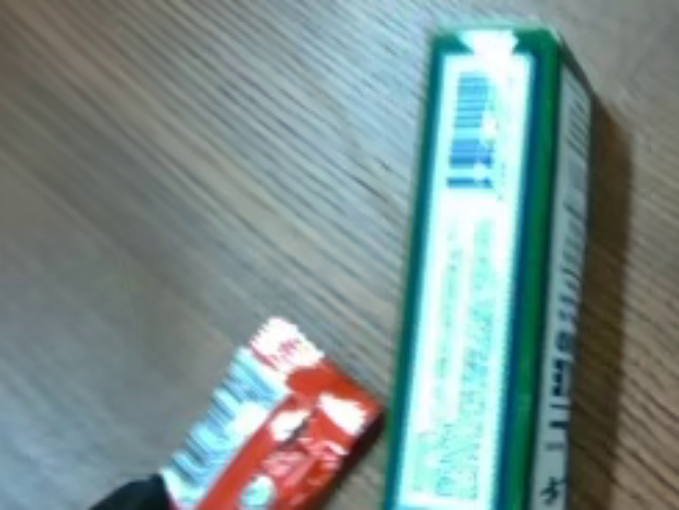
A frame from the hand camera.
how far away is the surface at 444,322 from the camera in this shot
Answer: 16.0 centimeters
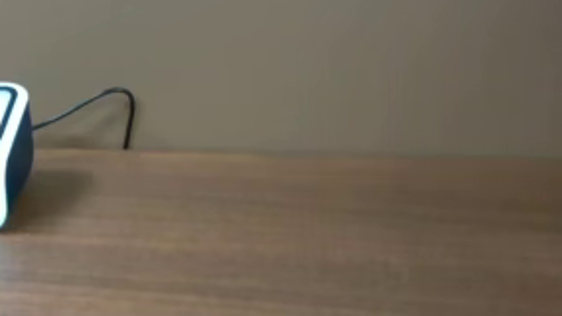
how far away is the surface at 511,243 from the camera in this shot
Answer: 50.6 centimeters
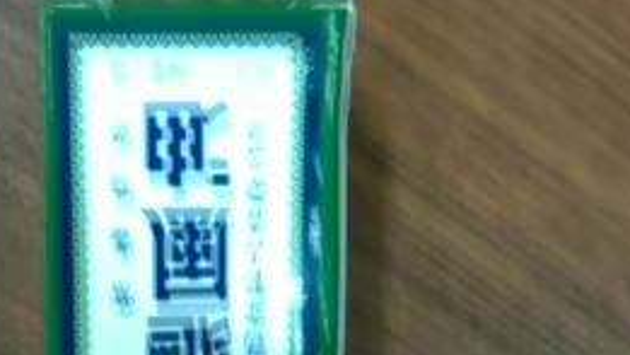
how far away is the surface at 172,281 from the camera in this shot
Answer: 7.7 centimeters
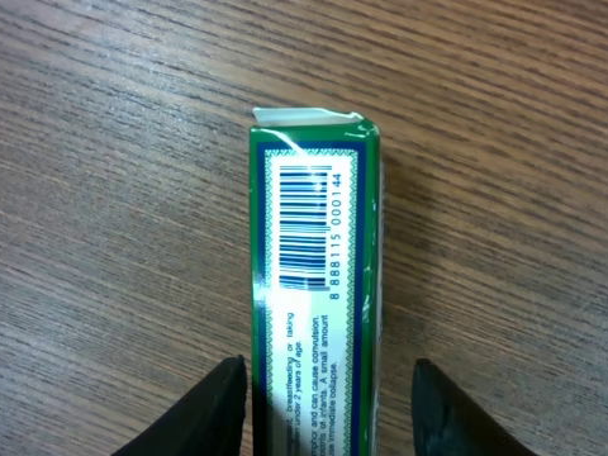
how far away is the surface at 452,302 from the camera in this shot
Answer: 10.8 centimeters
